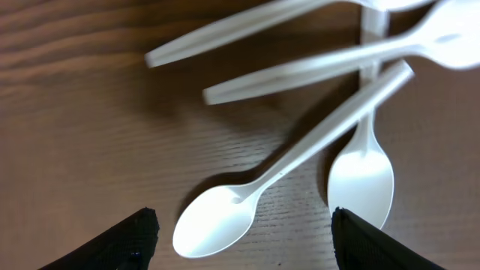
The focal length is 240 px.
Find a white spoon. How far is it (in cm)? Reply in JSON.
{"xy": [215, 220], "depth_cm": 15.1}
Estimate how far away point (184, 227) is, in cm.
15.4
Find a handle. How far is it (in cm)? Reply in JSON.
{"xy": [369, 97], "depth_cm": 12.4}
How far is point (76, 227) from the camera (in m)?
0.174
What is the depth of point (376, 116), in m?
0.137
